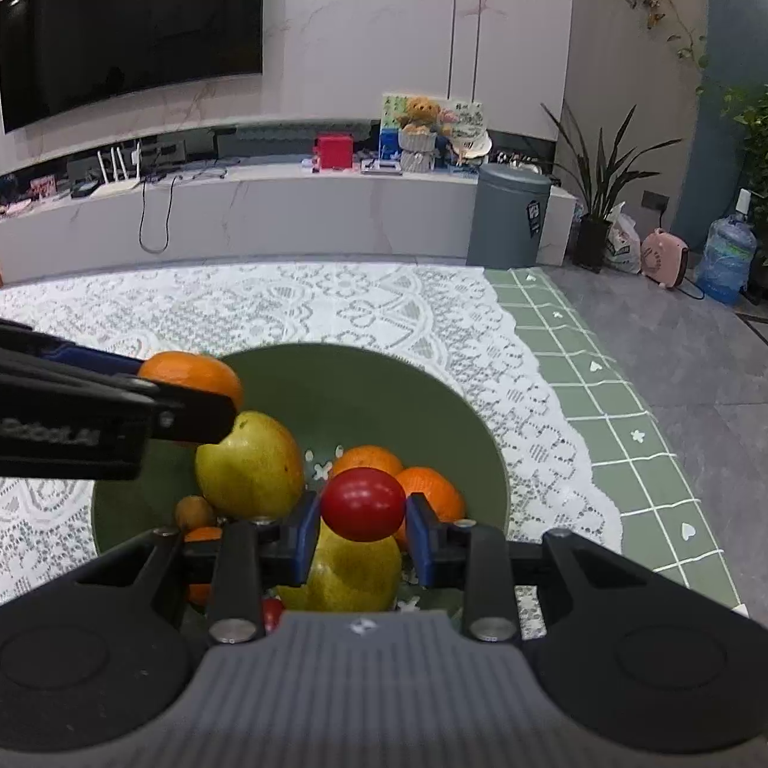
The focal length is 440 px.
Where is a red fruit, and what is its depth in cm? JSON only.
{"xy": [363, 502], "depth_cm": 14.1}
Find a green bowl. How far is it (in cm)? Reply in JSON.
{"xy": [333, 396], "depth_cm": 28.4}
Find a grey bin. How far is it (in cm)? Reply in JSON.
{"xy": [510, 195], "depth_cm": 124.4}
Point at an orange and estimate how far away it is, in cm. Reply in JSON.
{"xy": [425, 481], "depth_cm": 22.5}
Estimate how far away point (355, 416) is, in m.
0.287
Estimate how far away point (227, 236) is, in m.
1.520
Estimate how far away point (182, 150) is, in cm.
151.0
